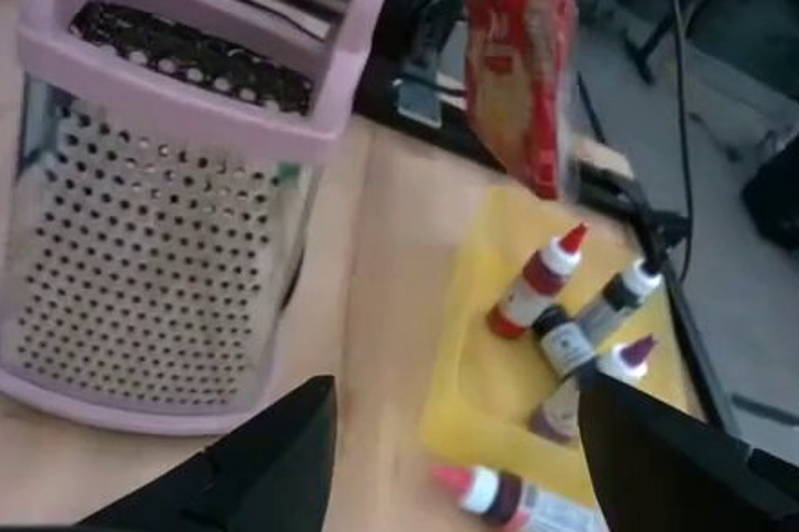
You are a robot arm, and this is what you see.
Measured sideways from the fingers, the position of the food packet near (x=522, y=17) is 5.2 cm to the right.
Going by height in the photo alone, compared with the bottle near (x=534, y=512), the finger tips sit higher.
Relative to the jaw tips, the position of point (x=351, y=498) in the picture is lower.
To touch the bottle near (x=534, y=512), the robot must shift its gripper 6.2 cm to the right, 19.0 cm down and 19.9 cm forward.
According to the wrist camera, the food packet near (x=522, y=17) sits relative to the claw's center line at 9.3 cm up.
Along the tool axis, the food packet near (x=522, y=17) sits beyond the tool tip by 29.0 cm.
